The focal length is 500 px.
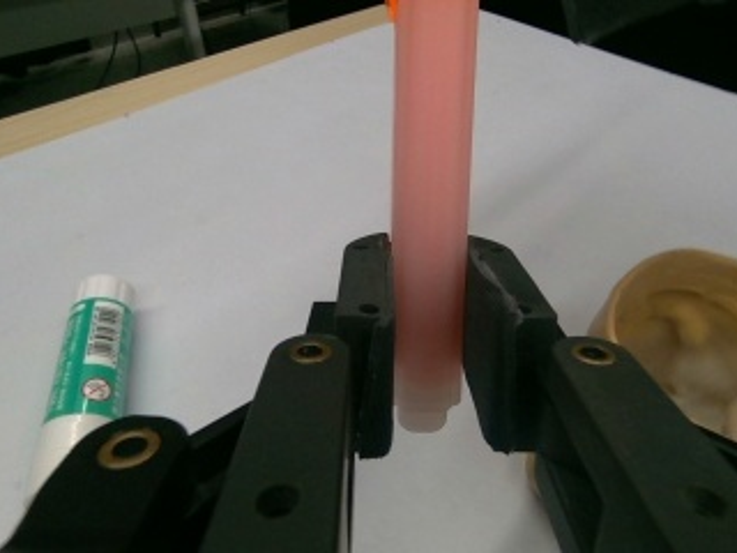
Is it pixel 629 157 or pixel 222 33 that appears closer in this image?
pixel 629 157

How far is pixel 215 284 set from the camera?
0.254 metres

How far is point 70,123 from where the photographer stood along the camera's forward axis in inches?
15.53

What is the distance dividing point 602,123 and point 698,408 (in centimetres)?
27.1

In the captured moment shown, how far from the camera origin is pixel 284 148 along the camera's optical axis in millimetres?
343

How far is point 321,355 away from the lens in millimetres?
76

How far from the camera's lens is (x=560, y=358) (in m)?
0.071

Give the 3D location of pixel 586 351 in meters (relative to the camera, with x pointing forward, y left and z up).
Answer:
(0.074, -0.033, -0.011)

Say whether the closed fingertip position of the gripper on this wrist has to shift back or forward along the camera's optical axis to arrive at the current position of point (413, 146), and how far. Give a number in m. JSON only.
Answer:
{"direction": "back", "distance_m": 0.022}

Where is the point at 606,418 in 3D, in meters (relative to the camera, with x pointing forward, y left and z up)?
(0.060, -0.029, -0.017)

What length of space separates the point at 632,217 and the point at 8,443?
332 mm

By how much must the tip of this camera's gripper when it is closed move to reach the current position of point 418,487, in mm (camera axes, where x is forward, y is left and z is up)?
(74, -3, -76)

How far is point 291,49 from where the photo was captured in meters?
0.496

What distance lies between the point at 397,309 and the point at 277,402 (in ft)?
0.128

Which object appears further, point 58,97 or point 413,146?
point 58,97

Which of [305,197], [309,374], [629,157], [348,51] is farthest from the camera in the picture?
[348,51]

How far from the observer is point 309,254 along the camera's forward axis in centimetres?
27.0

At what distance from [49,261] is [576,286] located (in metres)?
0.274

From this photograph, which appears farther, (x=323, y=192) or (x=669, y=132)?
(x=669, y=132)

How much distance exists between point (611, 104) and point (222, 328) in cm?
35.6

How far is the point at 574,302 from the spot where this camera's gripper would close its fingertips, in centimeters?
16.6

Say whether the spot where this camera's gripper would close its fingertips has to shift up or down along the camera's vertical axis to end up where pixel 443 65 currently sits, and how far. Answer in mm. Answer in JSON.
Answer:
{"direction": "up", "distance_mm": 38}

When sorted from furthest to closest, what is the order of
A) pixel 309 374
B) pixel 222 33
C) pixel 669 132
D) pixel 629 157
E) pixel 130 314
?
1. pixel 222 33
2. pixel 669 132
3. pixel 629 157
4. pixel 130 314
5. pixel 309 374

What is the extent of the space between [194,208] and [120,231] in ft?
0.135

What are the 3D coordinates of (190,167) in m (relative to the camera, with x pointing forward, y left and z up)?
(0.325, 0.114, 0.070)

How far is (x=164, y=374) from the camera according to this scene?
0.218 metres

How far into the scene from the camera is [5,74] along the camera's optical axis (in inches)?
60.72
